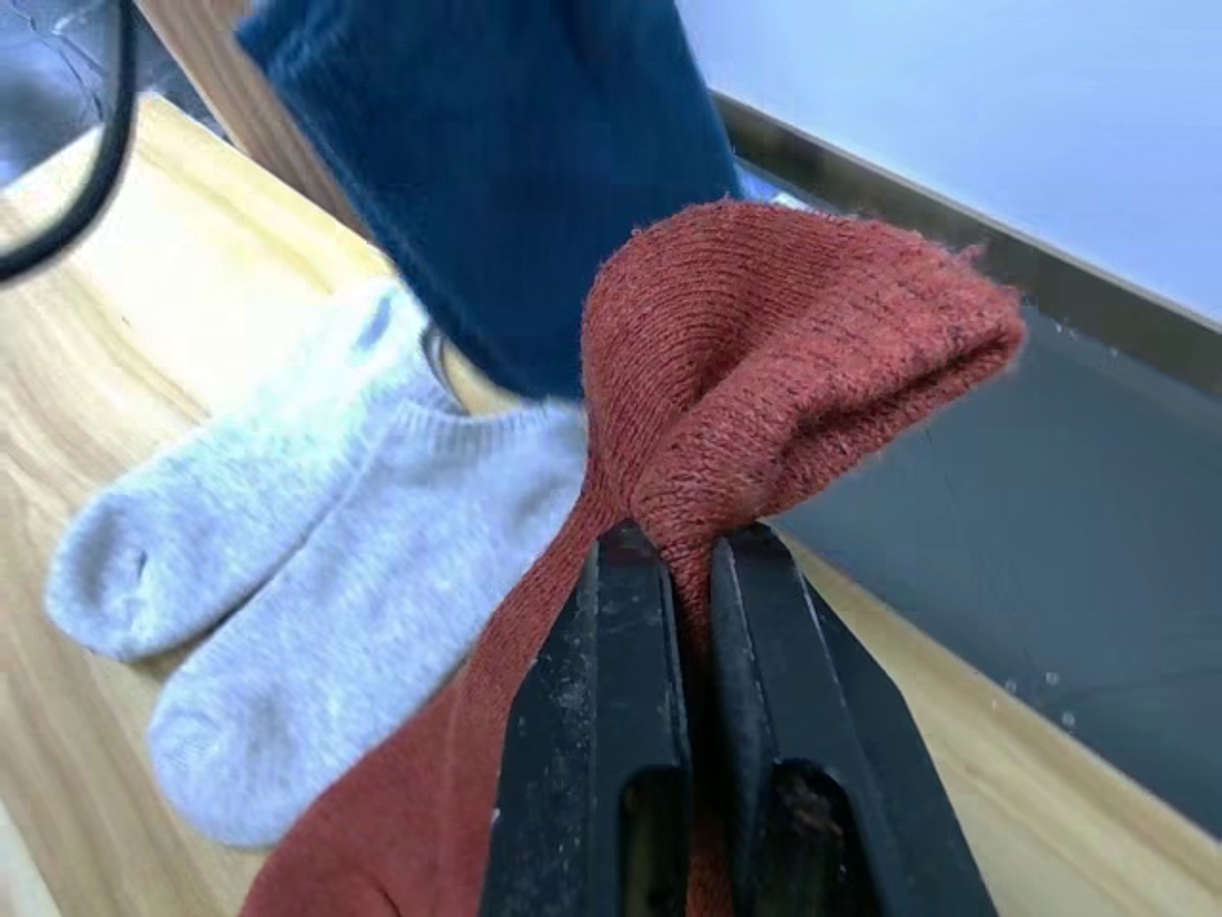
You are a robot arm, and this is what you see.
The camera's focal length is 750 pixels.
[request] Report the longest visible dimension of the light grey sock near 193,530. Reply in plain English.
[reply] Maybe 15.9 centimeters.
[request] How far is the light grey sock near 193,530 from the rust red sock near 766,344? Reply in plain English.
[reply] Somewhere around 25.9 centimeters.
[request] Identify whichever of the light grey sock near 193,530 and the rust red sock near 766,344 lies farther from the camera. Reply in plain English.
[reply] Probably the light grey sock.
